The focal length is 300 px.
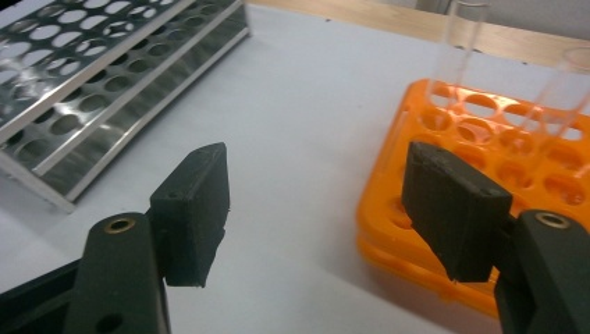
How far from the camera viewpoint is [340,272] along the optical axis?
0.580ft

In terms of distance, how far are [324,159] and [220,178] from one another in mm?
141

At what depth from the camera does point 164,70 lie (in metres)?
0.241

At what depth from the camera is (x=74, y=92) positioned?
0.672 feet

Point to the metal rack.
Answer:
(105, 77)

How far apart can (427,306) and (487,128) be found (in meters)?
0.106

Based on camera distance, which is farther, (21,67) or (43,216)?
(43,216)

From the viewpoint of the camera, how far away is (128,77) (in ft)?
0.735

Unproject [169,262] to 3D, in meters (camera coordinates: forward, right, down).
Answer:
(0.073, -0.030, 0.023)

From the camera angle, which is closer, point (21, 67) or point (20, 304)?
point (20, 304)

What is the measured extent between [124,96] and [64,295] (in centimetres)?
18.9

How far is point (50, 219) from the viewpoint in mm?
207

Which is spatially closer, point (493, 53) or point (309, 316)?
point (309, 316)

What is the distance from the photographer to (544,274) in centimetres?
5.4

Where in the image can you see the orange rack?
[501,181]

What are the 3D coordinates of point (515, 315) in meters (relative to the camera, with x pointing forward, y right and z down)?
(0.062, 0.046, 0.031)

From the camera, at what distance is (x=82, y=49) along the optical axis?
19.6cm

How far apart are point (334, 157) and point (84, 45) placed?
0.187m

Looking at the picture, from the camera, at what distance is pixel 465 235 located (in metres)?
0.074
